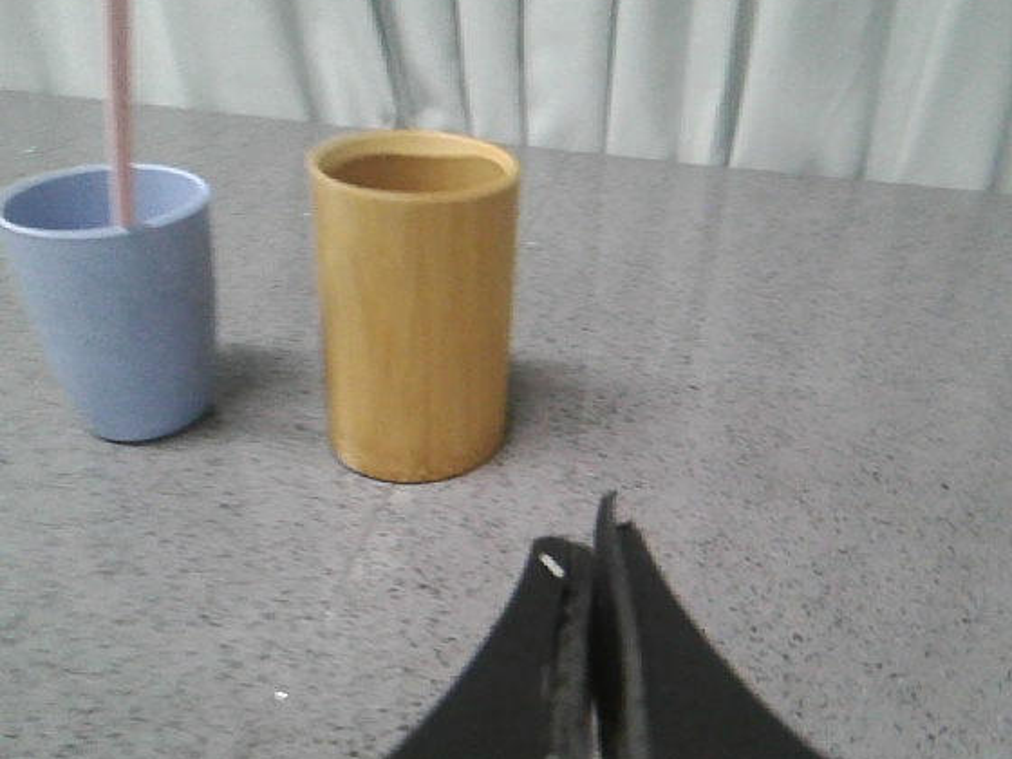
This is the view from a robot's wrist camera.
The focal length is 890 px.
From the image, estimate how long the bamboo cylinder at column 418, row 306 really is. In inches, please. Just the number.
5.9
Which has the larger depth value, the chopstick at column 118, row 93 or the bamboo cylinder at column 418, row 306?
bamboo cylinder
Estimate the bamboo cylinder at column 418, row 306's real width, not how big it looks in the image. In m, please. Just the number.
0.076
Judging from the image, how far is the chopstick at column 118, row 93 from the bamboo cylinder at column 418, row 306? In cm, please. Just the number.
12.0
